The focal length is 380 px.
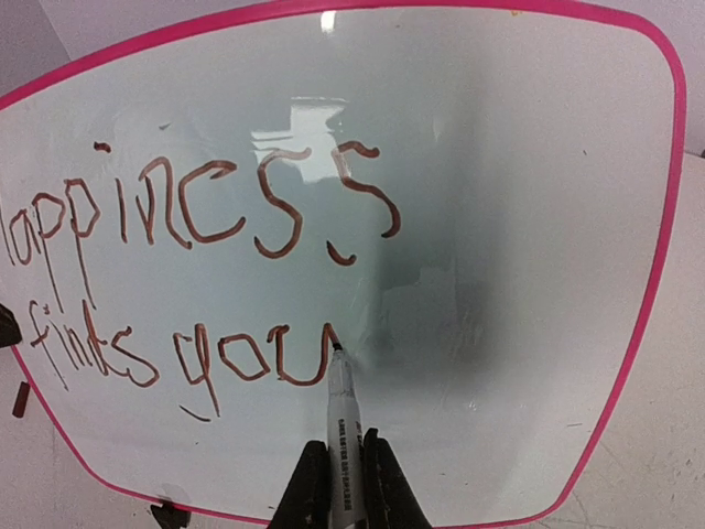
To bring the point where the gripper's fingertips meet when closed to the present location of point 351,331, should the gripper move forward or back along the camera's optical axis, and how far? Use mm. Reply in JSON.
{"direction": "forward", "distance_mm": 56}

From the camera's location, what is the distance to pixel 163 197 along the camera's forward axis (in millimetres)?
134

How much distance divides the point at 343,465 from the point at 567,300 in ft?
0.365

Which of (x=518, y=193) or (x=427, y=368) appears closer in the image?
(x=518, y=193)

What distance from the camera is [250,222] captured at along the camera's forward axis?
136 millimetres

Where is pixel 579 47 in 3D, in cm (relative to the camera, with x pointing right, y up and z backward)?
(7.9, 7.3, -9.5)

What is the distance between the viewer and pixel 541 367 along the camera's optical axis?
0.494 feet

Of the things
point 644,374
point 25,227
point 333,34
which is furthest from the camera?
point 644,374

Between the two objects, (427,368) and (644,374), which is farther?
(644,374)

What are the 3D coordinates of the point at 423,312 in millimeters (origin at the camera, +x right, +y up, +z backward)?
(31, -18, -144)

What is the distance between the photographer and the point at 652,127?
0.102 m

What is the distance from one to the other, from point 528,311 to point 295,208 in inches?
3.90

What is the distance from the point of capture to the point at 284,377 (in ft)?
0.534

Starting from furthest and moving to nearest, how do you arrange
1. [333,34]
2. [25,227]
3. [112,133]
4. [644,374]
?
1. [644,374]
2. [25,227]
3. [112,133]
4. [333,34]

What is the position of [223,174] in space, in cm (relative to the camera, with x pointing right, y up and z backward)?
(-4.4, 3.3, -12.9)

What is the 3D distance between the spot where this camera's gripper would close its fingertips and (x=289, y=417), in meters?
0.087

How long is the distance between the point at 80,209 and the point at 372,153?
12.9cm

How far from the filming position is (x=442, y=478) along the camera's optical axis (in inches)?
7.30

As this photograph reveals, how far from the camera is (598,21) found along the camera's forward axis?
0.089 m

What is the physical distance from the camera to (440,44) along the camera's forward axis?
10.3 cm

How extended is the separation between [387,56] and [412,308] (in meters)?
0.091

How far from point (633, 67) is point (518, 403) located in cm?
15.2

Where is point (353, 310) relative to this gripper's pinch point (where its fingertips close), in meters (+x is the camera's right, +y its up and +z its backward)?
(0.001, 0.034, -0.052)

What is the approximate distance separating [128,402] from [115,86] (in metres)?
0.166

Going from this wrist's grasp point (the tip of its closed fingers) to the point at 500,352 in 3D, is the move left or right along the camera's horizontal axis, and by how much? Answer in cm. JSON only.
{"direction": "right", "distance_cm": 6.4}

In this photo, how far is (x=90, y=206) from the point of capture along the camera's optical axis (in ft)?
0.455
